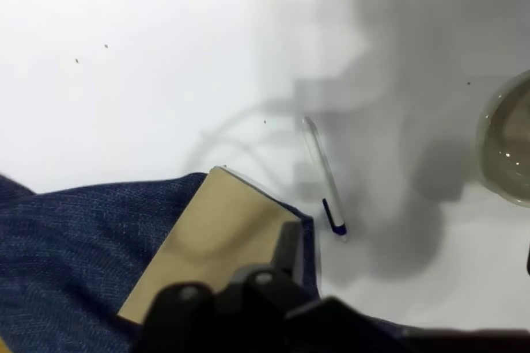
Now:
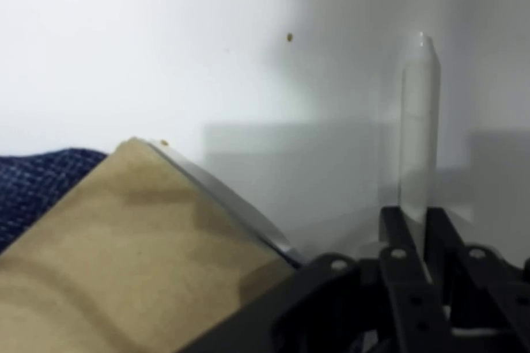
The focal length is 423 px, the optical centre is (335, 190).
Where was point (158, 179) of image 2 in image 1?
[225, 180]
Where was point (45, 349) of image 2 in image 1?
[201, 241]
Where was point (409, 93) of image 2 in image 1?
[309, 135]
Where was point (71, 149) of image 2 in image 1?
[192, 173]
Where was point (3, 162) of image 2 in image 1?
[171, 182]
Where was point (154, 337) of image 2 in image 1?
[234, 233]
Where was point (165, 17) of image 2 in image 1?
[216, 121]
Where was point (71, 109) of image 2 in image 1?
[188, 158]
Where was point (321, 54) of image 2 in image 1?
[275, 124]
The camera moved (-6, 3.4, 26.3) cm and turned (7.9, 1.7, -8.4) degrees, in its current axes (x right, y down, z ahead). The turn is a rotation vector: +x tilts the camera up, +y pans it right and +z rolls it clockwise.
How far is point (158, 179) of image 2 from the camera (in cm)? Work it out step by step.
In image 1: (225, 180)
Lens distortion: small
Without the rotation = (225, 180) rotated by (-7.9, -1.7, 8.4) degrees = (209, 221)
Disparity in x = 209 − 158 = 51 px
Pixels from centre = 209 − 335 = -126 px
Depth = (focal length × move right − pixels from centre × move ahead) / disparity = (423 × (-6) − (-126) × 26.3) / 51 = (-2538 − (-3313.8)) / 51 = 775.8 / 51 = 15.2 cm
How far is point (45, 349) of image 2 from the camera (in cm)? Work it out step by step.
In image 1: (201, 241)
Lens distortion: small
Without the rotation = (201, 241) rotated by (-7.9, -1.7, 8.4) degrees = (173, 280)
Disparity in x = 173 − 45 = 128 px
Pixels from centre = 173 − 335 = -162 px
Depth = (focal length × move right − pixels from centre × move ahead) / disparity = (423 × (-6) − (-162) × 26.3) / 128 = (-2538 − (-4260.6)) / 128 = 1722.6 / 128 = 13.5 cm
